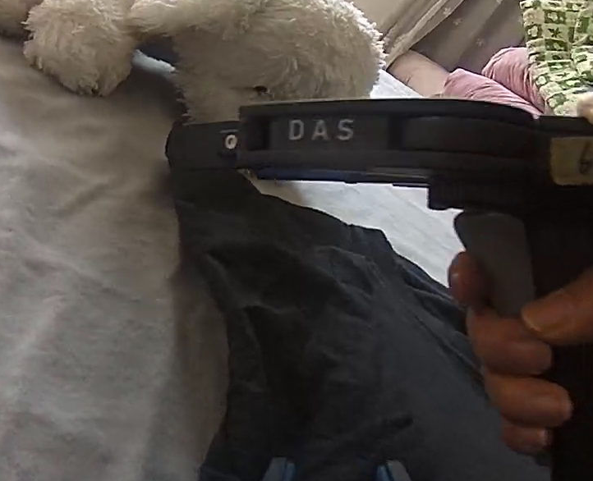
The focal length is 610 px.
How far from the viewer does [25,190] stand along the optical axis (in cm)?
21.1

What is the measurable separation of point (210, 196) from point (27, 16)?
0.568 feet

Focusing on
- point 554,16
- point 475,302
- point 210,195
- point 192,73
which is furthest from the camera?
point 554,16

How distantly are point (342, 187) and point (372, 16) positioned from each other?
79.40 inches

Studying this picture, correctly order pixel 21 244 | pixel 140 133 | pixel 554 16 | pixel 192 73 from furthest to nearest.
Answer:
pixel 554 16
pixel 192 73
pixel 140 133
pixel 21 244

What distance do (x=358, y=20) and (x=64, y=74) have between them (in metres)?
0.179

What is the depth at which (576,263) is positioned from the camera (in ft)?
0.644

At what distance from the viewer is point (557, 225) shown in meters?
0.198

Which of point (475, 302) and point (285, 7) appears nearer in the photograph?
point (475, 302)

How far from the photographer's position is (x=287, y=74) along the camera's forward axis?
0.336 m

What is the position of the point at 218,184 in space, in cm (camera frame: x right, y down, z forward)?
(-3.5, -2.6, 27.7)

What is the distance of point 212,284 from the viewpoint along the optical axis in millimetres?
220

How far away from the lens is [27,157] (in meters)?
0.230

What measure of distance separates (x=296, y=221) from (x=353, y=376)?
116 mm

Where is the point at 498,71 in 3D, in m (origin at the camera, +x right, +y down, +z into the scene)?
(0.427, -0.376, 1.249)

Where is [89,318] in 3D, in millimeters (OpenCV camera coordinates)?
(-63, 22, 178)

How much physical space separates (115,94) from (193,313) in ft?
0.580

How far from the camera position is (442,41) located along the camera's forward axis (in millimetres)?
2260

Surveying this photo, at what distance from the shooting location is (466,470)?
0.732ft

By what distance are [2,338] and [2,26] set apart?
245 millimetres

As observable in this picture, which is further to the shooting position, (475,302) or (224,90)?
(224,90)

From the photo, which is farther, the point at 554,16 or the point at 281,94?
the point at 554,16

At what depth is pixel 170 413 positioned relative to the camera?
0.543 ft
